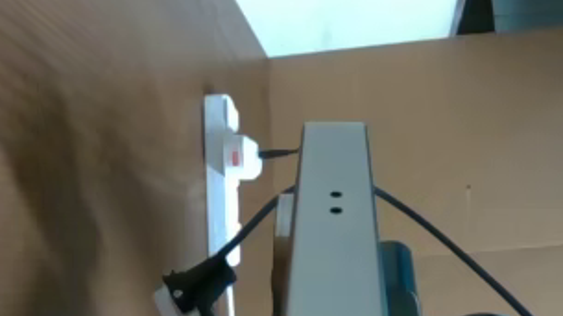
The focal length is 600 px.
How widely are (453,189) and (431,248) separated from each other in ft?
0.382

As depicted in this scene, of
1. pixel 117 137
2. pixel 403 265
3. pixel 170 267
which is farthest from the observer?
pixel 170 267

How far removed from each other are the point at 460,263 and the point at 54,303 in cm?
78.7

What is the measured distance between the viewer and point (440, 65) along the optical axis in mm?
1125

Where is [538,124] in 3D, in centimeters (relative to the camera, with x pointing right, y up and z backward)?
(47.0, 6.1, -105.9)

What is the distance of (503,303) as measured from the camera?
99.3 centimetres

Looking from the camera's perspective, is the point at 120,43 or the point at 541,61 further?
the point at 541,61

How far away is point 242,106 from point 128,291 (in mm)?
514

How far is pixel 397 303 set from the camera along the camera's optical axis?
0.859 ft

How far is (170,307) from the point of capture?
0.366 meters

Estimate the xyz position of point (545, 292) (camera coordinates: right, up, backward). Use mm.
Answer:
(456, -233, -992)

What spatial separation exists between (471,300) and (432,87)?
39.6 centimetres

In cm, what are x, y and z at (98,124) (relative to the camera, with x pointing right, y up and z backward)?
(-13.7, 2.5, -46.8)

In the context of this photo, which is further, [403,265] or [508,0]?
[508,0]

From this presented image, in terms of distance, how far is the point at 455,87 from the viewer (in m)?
1.107

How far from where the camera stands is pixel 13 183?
35.7 centimetres

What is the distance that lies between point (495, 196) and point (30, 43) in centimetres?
86.4

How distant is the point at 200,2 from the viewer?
0.781 metres

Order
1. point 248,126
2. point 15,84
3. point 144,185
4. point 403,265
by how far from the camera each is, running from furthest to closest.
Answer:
point 248,126 > point 144,185 > point 15,84 > point 403,265

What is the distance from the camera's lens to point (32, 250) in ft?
1.204

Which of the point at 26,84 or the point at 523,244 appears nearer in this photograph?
the point at 26,84

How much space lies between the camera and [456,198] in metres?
1.060

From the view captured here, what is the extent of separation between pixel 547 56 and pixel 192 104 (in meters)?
0.720
